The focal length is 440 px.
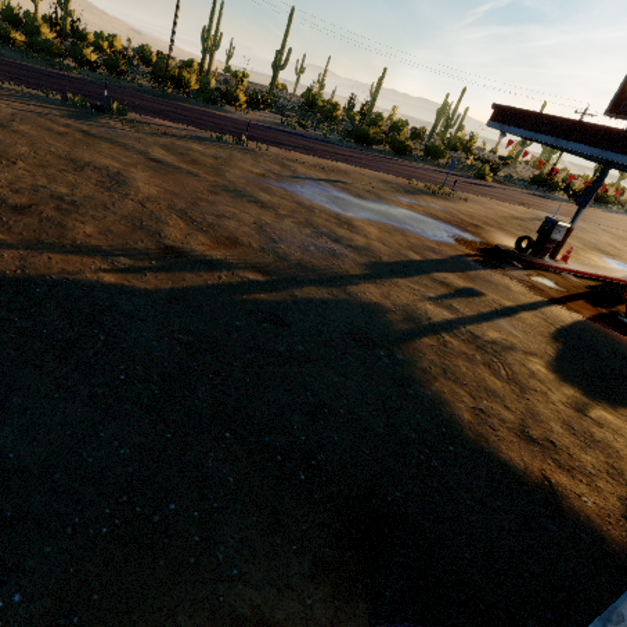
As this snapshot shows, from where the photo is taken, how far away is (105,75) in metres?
27.5

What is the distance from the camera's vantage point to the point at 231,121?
27.2 m

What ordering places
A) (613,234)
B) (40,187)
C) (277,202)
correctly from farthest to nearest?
(613,234) > (277,202) > (40,187)

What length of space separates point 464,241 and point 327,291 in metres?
10.2

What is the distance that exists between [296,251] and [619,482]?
24.1ft

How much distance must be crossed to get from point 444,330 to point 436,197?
16.9 metres

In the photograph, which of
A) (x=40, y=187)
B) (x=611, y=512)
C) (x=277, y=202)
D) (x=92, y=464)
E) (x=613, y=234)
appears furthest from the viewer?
(x=613, y=234)

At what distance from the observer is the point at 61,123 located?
48.2 ft

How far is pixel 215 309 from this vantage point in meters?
7.39

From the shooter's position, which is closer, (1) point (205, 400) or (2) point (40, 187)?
(1) point (205, 400)

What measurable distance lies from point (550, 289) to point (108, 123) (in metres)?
17.2

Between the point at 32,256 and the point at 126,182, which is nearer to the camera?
the point at 32,256

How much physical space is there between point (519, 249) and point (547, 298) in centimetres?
418

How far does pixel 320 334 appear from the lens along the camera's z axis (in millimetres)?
7773

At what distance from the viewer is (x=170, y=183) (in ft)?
41.7

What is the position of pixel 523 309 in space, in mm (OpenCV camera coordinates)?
(5432, -140, 12313)

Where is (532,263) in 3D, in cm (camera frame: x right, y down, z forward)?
(802, -190, 1746)

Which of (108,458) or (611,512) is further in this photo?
(611,512)

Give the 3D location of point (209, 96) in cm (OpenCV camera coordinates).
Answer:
(-768, -1601, 3136)

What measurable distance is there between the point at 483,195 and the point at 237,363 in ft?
91.2

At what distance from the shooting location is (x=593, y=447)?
24.0 ft

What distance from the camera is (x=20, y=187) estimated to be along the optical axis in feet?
29.8

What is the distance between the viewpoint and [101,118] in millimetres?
17099
